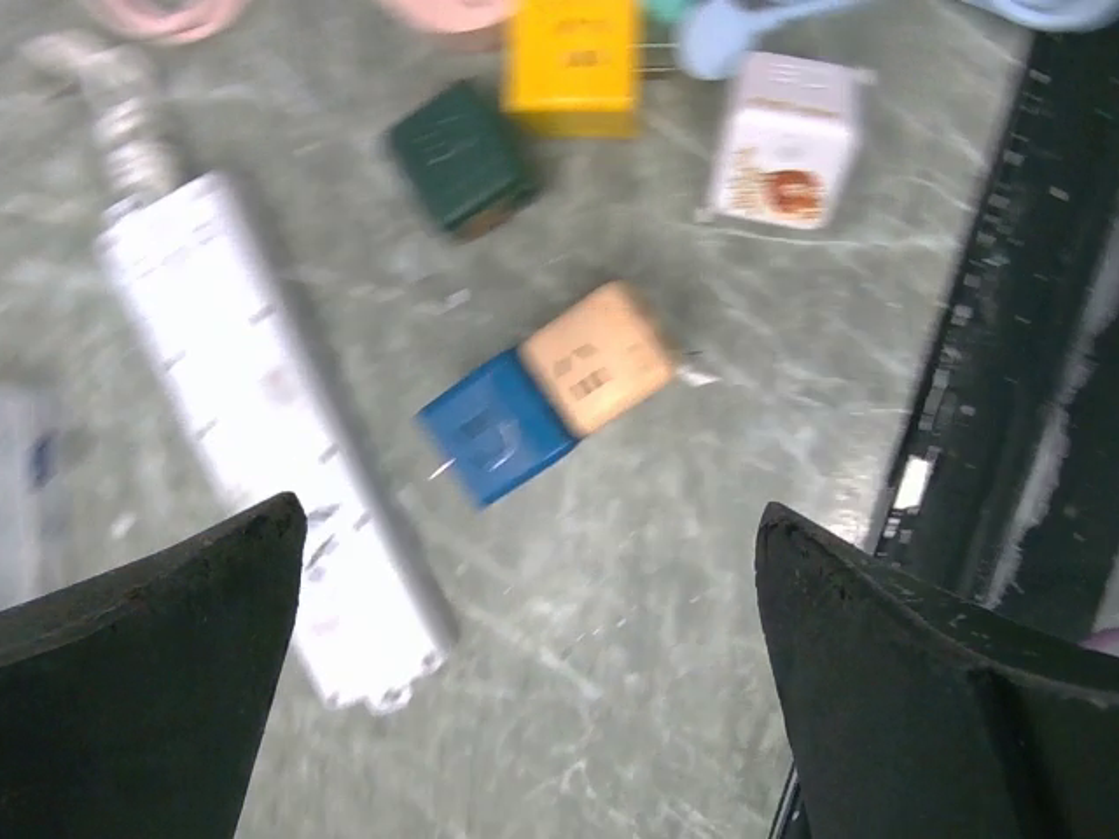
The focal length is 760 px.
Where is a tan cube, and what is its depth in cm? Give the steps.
Location: (597, 357)
Edges: (547, 395), (651, 323)
Apparent size = √((651 − 547)² + (395 − 323)²) = 126 px
Physical size ≈ 6.1 cm
Depth = focal length × physical size ÷ apparent size = 760 × 6.1 ÷ 126 = 36.8 cm
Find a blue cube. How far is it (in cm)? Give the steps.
Location: (493, 423)
Edges: (463, 380), (530, 478)
Apparent size = √((530 − 463)² + (478 − 380)²) = 119 px
Physical size ≈ 5.8 cm
Depth = focal length × physical size ÷ apparent size = 760 × 5.8 ÷ 119 = 37.0 cm
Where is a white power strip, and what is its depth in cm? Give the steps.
Location: (184, 261)
Edges: (154, 203), (407, 697)
Apparent size = √((407 − 154)² + (697 − 203)²) = 555 px
Physical size ≈ 31.0 cm
Depth = focal length × physical size ÷ apparent size = 760 × 31.0 ÷ 555 = 42.5 cm
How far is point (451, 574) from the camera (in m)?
0.449
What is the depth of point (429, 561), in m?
0.450
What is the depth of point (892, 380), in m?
0.405
